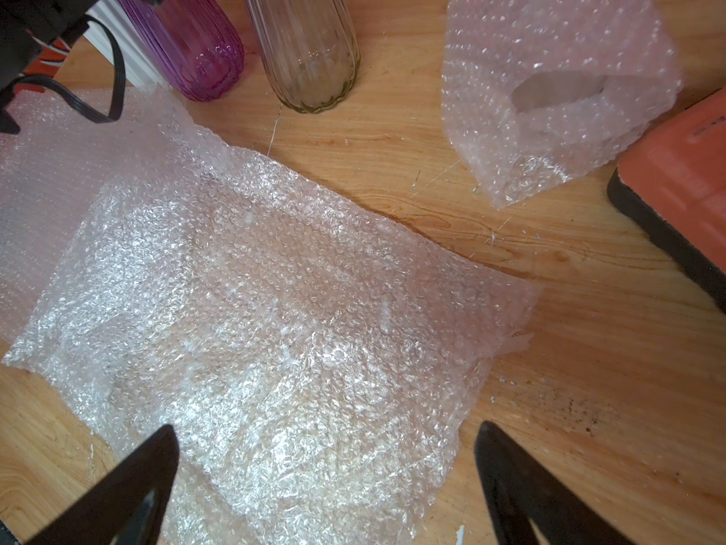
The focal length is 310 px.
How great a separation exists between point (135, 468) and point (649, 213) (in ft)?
0.95

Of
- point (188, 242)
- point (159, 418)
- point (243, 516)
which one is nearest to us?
point (243, 516)

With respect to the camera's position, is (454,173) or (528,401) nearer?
(528,401)

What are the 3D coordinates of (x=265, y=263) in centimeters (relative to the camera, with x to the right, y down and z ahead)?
(-9.8, -0.9, 29.3)

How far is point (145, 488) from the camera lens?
7.4 cm

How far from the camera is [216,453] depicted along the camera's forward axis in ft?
0.81

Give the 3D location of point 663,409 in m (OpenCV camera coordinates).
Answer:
(0.179, 0.077, 0.208)

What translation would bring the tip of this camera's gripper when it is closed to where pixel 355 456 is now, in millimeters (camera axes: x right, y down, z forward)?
(4, 77, 132)

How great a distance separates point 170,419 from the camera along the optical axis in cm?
26.3

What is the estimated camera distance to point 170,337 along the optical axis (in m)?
0.29

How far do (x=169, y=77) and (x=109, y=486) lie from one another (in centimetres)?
45.0

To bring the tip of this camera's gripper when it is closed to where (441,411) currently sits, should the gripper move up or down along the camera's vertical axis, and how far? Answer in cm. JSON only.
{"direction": "down", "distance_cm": 4.3}

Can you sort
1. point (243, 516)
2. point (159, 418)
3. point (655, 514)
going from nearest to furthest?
point (655, 514), point (243, 516), point (159, 418)

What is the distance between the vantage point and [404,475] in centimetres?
21.9

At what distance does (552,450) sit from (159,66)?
52.9 centimetres

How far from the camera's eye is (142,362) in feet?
0.94

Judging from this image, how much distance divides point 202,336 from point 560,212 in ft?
1.07

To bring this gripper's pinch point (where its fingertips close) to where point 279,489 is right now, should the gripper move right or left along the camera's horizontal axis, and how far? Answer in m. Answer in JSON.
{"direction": "left", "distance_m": 0.054}

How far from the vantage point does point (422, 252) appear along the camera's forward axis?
26.4 centimetres

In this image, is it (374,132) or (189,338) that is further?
(374,132)

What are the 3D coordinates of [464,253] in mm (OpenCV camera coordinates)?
(81, -15, 261)

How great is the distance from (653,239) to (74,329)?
1.741 ft

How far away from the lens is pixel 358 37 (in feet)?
1.20

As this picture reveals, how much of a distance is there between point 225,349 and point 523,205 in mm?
283

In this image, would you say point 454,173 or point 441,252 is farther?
point 454,173

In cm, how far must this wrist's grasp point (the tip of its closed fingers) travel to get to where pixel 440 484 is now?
15.8

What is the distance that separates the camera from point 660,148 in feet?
0.66
